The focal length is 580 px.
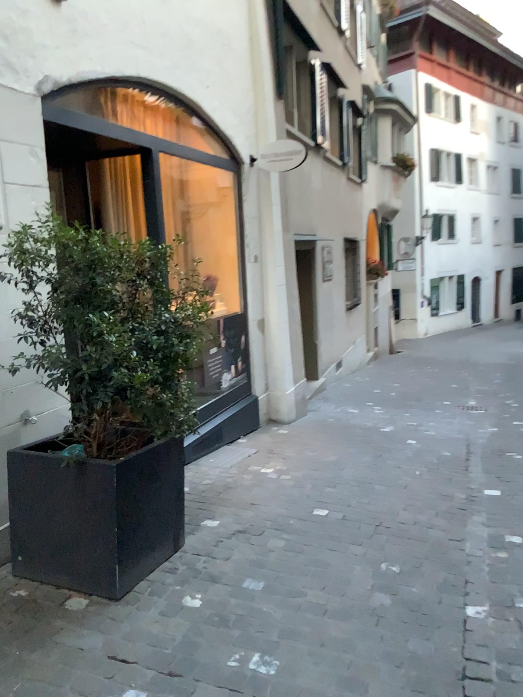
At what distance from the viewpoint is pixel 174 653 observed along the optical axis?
7.02ft

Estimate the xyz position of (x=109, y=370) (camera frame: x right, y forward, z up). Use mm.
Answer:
(-631, 2406, -123)

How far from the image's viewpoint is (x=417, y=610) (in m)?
2.45

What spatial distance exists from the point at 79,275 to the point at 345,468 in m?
2.69

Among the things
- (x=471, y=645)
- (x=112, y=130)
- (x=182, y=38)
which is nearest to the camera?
(x=471, y=645)

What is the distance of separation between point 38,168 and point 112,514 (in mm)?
1754

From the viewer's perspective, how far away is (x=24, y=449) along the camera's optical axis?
2.90 m

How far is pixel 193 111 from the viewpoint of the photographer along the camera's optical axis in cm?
456

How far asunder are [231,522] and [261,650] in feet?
3.93

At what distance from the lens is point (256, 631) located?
2.28m

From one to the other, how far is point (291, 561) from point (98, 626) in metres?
0.99

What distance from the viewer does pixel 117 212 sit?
15.3ft

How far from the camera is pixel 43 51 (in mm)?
3016

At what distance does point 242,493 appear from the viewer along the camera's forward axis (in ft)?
12.6

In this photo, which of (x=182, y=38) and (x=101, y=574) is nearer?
(x=101, y=574)

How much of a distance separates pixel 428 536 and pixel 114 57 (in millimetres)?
3408

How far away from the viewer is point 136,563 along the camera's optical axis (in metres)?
2.66

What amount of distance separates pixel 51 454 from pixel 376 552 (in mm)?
1693

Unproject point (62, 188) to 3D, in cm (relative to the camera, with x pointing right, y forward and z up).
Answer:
(-140, 408, 108)

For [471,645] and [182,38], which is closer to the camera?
[471,645]

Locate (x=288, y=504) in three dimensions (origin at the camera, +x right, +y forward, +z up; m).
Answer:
(0.18, 3.66, -1.03)

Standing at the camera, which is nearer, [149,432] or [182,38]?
[149,432]

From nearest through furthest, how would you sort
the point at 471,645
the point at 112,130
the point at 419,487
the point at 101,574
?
the point at 471,645 → the point at 101,574 → the point at 112,130 → the point at 419,487
